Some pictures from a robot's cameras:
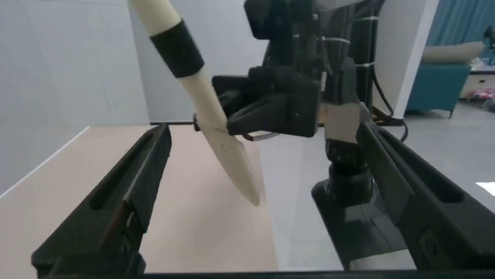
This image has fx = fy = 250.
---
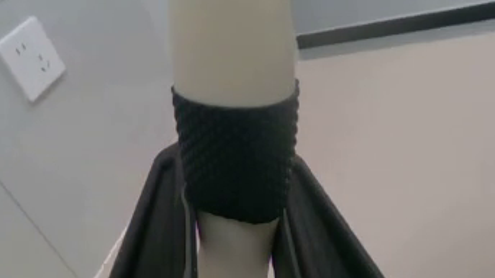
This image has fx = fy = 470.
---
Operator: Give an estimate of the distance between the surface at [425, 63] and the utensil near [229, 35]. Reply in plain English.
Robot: Between the surface at [425, 63] and the utensil near [229, 35], the distance is 34.6 in.
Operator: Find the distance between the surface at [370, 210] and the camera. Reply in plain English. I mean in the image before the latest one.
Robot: Measured from the camera, the surface at [370, 210] is 18.8 in away.
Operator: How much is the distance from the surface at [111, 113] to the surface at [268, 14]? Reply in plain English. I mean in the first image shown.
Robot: The direct distance between the surface at [111, 113] and the surface at [268, 14] works out to 40.4 in.
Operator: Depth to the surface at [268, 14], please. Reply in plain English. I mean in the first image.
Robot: The camera depth at the surface at [268, 14] is 9.7 in.
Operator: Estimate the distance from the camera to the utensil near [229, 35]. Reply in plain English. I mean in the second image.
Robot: Looking through the camera, the utensil near [229, 35] is about 2.7 in away.
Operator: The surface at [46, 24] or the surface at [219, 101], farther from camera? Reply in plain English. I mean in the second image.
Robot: Depth comparison of the surface at [46, 24] and the surface at [219, 101]: the farther is the surface at [46, 24].
